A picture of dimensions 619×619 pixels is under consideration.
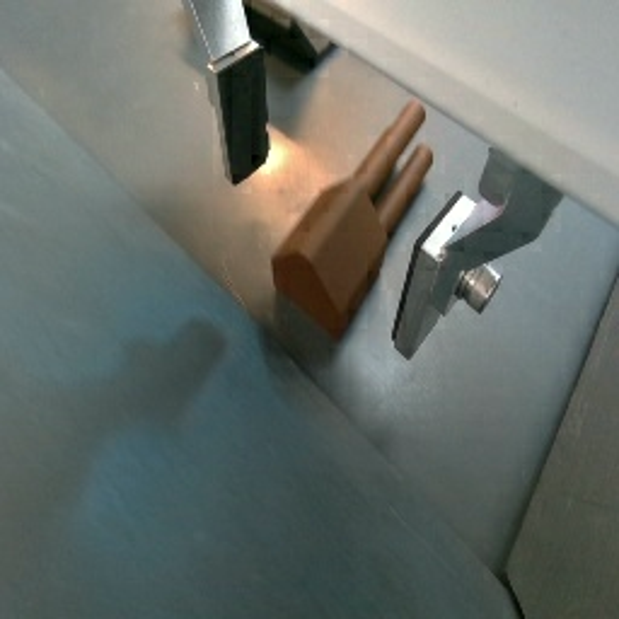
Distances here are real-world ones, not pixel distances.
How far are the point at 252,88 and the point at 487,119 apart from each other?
0.105 metres

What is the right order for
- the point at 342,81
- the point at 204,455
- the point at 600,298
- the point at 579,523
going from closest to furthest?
the point at 204,455
the point at 579,523
the point at 600,298
the point at 342,81

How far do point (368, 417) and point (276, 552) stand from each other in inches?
3.17

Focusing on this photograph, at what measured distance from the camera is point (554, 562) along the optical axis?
4.91 inches

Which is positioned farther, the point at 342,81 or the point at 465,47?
the point at 342,81

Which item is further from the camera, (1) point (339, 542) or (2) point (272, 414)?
(2) point (272, 414)

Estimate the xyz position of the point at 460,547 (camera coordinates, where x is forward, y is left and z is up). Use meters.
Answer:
(0.133, -0.056, -0.064)

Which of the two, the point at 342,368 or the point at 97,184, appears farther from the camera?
the point at 97,184

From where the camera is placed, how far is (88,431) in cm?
9.3

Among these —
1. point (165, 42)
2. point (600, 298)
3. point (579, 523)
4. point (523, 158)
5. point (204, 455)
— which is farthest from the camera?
point (165, 42)

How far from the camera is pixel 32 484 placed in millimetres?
78

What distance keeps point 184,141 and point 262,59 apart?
11.2 cm

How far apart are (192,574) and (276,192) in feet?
0.555

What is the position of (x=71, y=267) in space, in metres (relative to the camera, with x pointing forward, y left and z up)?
(0.137, 0.085, 0.012)

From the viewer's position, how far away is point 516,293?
0.620ft

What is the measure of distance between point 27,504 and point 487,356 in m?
0.174

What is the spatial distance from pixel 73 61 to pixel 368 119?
22.1 cm

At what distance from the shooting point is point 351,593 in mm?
97

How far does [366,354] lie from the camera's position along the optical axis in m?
0.178

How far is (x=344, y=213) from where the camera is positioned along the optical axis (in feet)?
0.543

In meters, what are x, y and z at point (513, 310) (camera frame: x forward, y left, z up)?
(0.185, -0.104, -0.001)

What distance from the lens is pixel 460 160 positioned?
0.226 meters

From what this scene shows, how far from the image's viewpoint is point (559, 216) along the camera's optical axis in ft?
0.681
